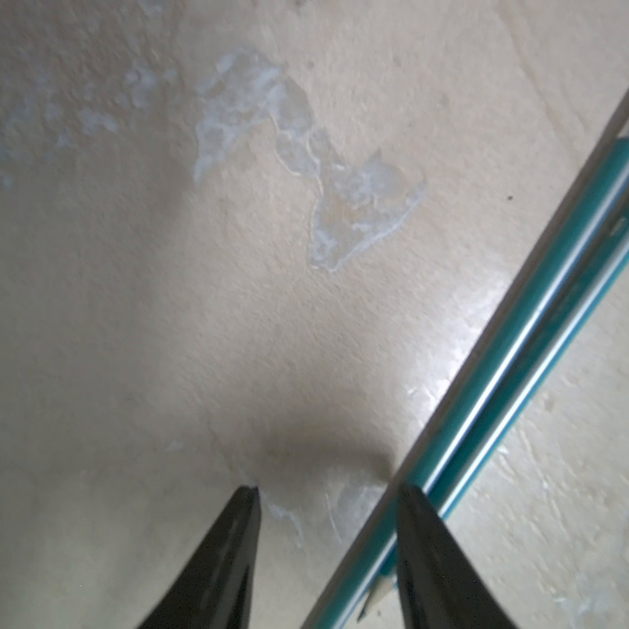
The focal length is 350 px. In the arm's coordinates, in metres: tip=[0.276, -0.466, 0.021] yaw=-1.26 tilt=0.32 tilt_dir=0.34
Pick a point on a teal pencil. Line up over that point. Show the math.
Teal pencil: at (627, 151)
Where the gripper would land: (334, 506)
Gap right in the image ≈ 0.068 m
Gap up in the image ≈ 0.085 m
Image right, in the arm's axes = (cos(yaw), sin(yaw)) = (cos(-1.26), sin(-1.26)) = (0.306, -0.952)
Image up, in the arm's axes = (-sin(yaw), cos(yaw)) = (0.952, 0.306)
Move = gap right * image right + gap up * image up = 0.068 * (0.306, -0.952) + 0.085 * (0.952, 0.306) = (0.102, -0.039) m
Target = tip + move = (0.276, -0.466) + (0.102, -0.039) = (0.378, -0.505) m
Length of the move = sqrt(0.102^2 + (-0.039)^2) = 0.109 m
Lined up to begin with (within 0.02 m)? 0.109 >= 0.02, so no
